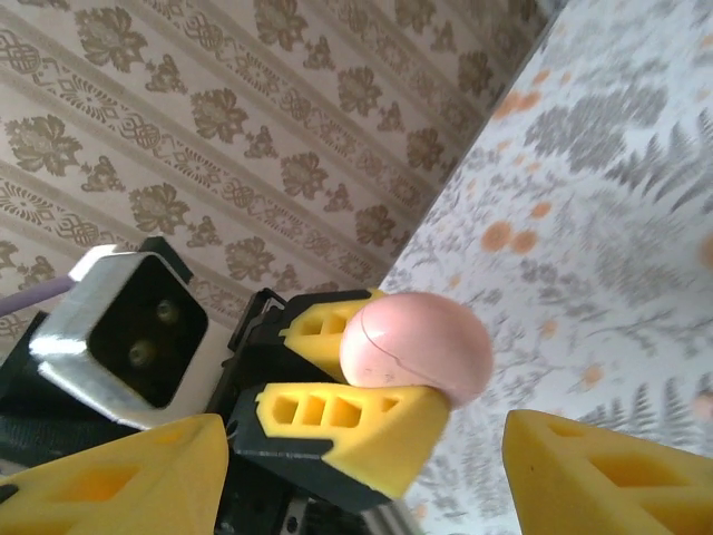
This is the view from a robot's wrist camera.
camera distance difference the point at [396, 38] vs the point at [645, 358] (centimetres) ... 30
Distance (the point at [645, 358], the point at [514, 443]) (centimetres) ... 28
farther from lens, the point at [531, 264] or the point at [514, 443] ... point at [531, 264]
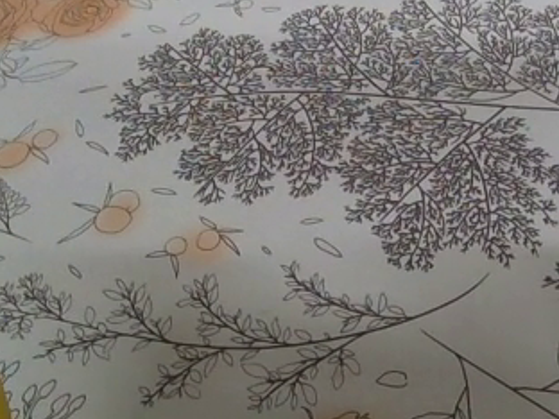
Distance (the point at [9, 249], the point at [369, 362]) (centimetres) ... 11
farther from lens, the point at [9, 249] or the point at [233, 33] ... point at [233, 33]
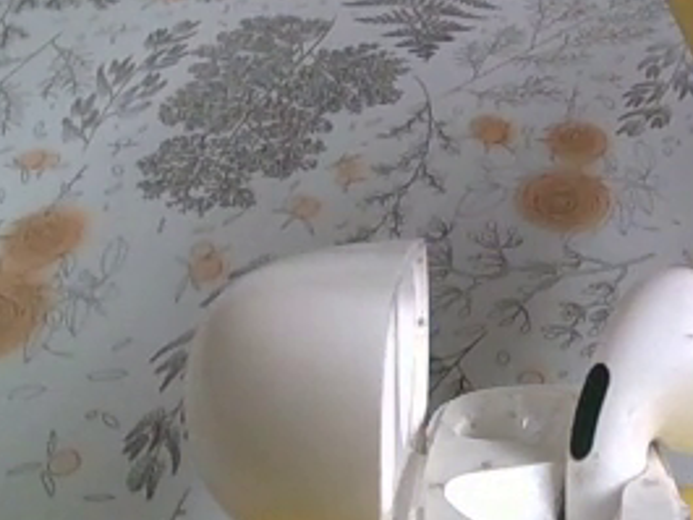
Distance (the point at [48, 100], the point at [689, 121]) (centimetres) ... 29
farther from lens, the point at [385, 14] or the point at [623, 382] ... point at [385, 14]
